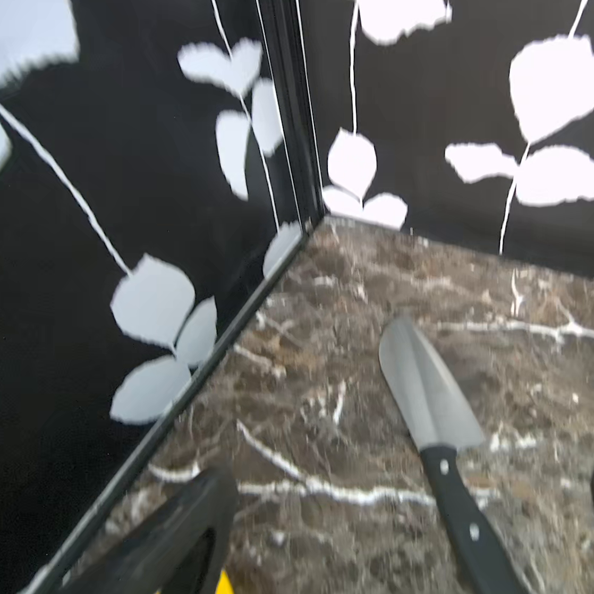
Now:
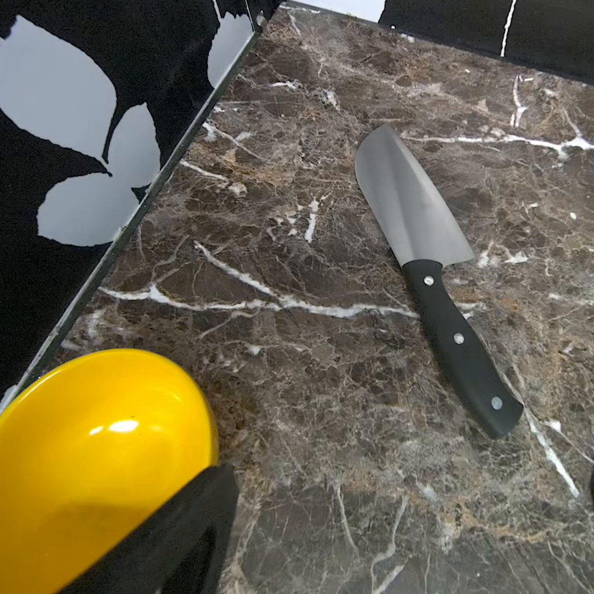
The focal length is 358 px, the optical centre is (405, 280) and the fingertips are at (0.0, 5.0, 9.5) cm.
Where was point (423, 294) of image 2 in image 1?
[439, 481]
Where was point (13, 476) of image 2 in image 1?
out of view
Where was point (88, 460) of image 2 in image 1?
out of view
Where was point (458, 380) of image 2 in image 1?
[475, 580]
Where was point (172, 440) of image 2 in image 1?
out of view
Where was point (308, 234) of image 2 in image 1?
[336, 415]
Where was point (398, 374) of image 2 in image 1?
[416, 570]
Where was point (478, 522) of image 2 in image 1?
out of view
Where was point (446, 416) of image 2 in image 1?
out of view
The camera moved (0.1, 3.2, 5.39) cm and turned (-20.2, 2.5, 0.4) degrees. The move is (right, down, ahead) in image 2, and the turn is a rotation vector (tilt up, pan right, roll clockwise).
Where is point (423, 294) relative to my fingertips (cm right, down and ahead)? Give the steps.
Match in image 1: (439, 481)
Lens distortion: small, but non-square pixels can throw off triangulation
Depth ≈ 26.8 cm
Right of the camera = (x − centre x) × depth / focal length = (423 − 405) × 26.8 / 358 = 1.3 cm
Down from the camera = (y − centre y) × depth / focal length = (294 − 280) × 26.8 / 358 = 1.0 cm
From the fingertips = (right, down, depth) − fingertips = (1.3, 1.0, 26.8) − (0.0, 5.0, 9.5) = (1.3, -4.0, 17.3) cm
Between the fingers? no
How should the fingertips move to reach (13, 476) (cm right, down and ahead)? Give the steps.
Match in image 1: out of view, so can't triangulate
Depth ≈ 18.5 cm
Right of the camera ≈ -20.4 cm
Down from the camera ≈ 9.6 cm
From the fingertips = (right, down, depth) − fingertips = (-20.4, 9.6, 18.5) − (0.0, 5.0, 9.5) = (-20.4, 4.6, 9.0) cm
Between the fingers? no
